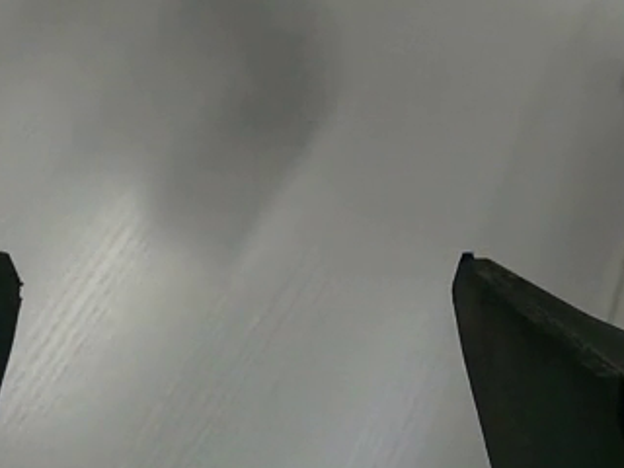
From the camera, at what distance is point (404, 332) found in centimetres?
42.6

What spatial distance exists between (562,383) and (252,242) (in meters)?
0.315

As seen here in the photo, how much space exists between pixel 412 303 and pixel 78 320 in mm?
183

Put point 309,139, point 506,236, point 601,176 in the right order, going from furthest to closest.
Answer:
point 601,176 → point 506,236 → point 309,139

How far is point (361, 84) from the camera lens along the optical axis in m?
0.481

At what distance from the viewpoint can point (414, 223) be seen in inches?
17.96

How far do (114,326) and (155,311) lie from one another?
2.2 centimetres

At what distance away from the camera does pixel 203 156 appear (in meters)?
0.417

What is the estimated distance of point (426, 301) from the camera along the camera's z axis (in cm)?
43.9

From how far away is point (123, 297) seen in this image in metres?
0.371

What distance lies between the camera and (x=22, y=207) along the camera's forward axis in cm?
36.7

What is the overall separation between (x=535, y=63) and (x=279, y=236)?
0.256 meters

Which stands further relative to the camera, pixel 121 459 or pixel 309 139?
pixel 309 139

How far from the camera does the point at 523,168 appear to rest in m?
0.507

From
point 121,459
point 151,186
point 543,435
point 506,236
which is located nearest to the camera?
point 543,435

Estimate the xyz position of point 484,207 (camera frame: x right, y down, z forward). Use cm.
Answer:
(10.7, -1.7, 48.2)

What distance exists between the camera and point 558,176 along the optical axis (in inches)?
20.40

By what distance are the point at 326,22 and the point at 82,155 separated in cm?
18.9

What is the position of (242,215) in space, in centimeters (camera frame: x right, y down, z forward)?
(-3.8, -1.0, 41.3)

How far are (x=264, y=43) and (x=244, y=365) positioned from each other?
0.198 meters

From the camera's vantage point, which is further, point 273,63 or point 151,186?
point 273,63

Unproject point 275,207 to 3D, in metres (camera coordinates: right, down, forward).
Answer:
(-0.020, -0.015, 0.423)

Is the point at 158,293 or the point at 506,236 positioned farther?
the point at 506,236
